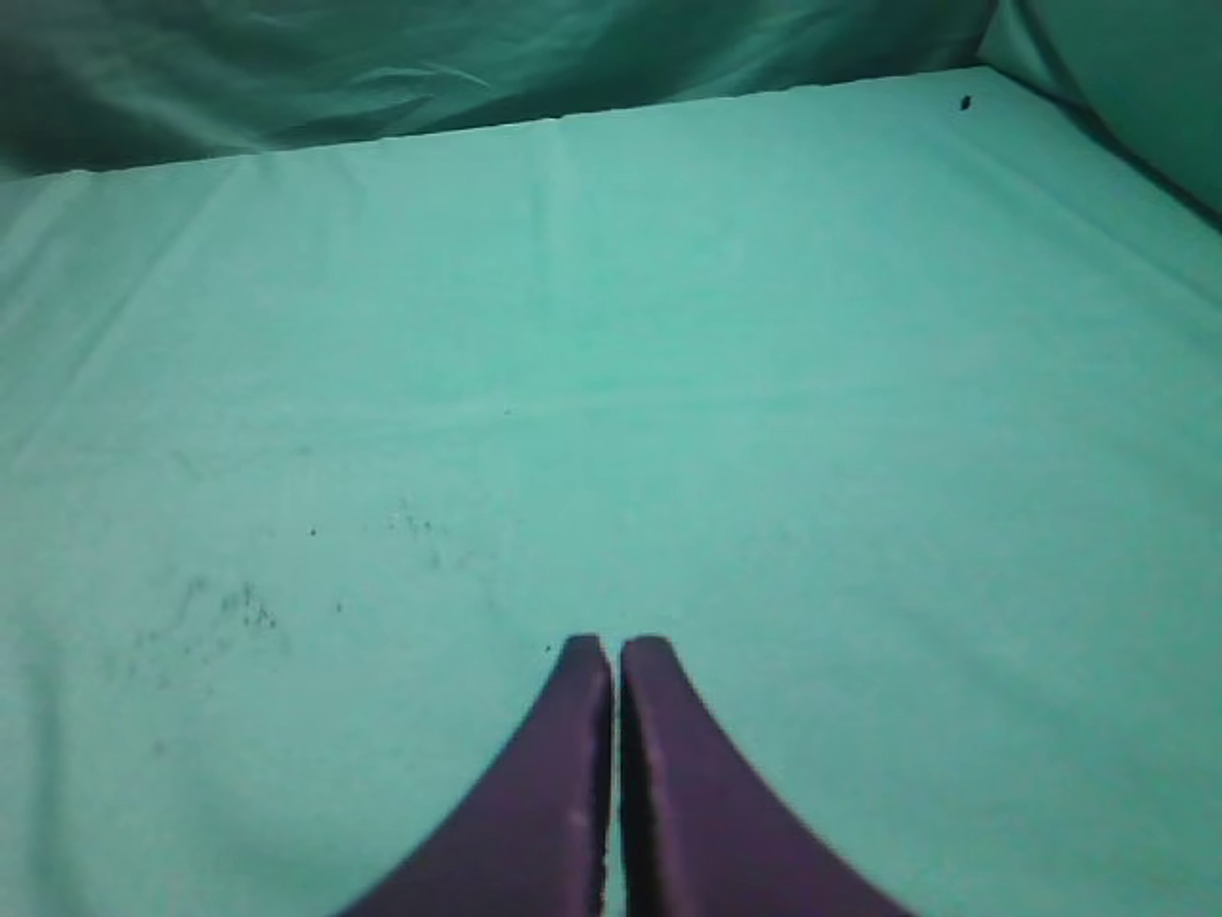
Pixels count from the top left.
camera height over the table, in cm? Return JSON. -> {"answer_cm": 22.6}
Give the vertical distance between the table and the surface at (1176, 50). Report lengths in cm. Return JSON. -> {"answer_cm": 5.7}
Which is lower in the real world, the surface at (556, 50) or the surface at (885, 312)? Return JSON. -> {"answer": "surface at (885, 312)"}
